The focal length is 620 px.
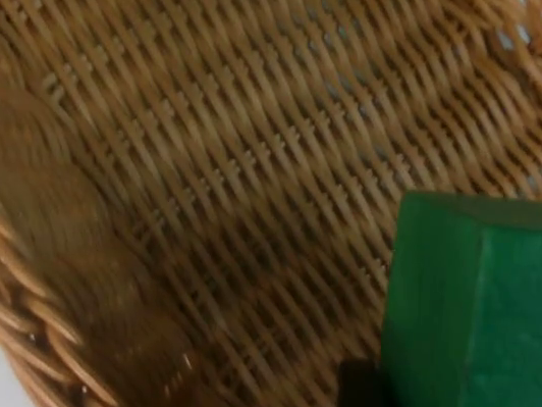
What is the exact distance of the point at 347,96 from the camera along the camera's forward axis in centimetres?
19.7

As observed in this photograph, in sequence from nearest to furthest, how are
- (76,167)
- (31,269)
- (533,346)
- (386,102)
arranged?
(533,346)
(31,269)
(76,167)
(386,102)

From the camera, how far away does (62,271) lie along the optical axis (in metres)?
0.133

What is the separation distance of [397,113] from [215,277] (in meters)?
0.077

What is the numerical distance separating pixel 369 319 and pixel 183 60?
0.313 ft

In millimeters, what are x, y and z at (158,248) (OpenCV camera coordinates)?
(-32, 13, 177)

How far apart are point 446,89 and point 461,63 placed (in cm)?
1.1

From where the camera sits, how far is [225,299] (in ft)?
0.579

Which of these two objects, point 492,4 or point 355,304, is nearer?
point 355,304

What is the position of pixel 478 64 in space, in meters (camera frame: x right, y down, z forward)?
(0.068, -0.045, 0.207)

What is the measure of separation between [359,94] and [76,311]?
0.112 meters

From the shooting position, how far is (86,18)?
18.9cm

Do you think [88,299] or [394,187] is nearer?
[88,299]

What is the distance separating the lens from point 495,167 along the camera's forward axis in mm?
200

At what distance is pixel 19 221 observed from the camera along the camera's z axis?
0.128 metres

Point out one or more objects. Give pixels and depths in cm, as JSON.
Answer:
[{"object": "green cube", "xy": [490, 331], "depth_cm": 7.5}]

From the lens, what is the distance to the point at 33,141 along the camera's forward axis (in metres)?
0.167

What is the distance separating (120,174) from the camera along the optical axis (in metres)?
0.181
